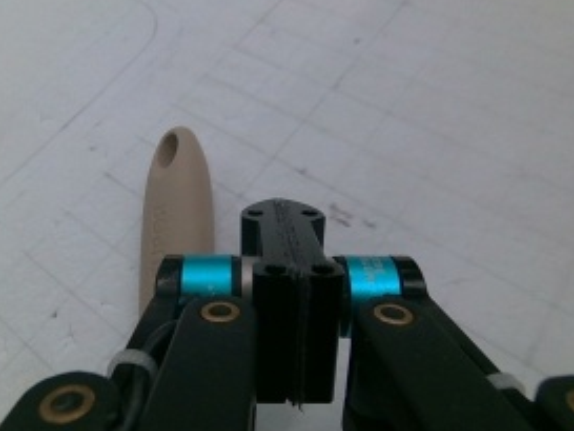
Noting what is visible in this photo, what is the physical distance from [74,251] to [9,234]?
1.05 inches

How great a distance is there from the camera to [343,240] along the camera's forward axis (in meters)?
0.145

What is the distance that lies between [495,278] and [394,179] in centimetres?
4.3

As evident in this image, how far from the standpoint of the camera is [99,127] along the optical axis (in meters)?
0.171

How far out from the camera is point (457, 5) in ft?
0.660

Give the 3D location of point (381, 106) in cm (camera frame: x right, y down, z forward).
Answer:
(3.4, -4.0, 17.3)

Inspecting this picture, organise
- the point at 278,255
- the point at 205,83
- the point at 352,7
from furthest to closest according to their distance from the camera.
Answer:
1. the point at 352,7
2. the point at 205,83
3. the point at 278,255

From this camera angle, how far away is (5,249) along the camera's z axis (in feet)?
0.474

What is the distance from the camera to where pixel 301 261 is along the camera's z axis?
2.93 inches

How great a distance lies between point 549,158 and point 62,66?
0.633 ft

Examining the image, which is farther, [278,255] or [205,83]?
[205,83]

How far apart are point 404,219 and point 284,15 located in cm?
11.0

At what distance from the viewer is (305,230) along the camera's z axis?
0.277 ft

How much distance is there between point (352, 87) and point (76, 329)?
13.0 cm

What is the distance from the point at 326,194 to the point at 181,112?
66 millimetres

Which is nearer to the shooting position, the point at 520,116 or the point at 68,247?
the point at 68,247

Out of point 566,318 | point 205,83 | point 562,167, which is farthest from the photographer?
point 205,83

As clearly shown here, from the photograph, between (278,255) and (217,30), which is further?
(217,30)

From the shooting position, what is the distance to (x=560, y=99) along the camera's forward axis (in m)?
0.173

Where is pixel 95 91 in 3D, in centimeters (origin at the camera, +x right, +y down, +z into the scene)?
(-8.0, -5.2, 18.2)

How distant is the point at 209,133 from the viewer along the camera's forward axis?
16.8 centimetres

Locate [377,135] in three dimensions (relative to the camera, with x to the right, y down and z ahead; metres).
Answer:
(0.031, -0.028, 0.166)

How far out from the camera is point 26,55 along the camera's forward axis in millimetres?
195
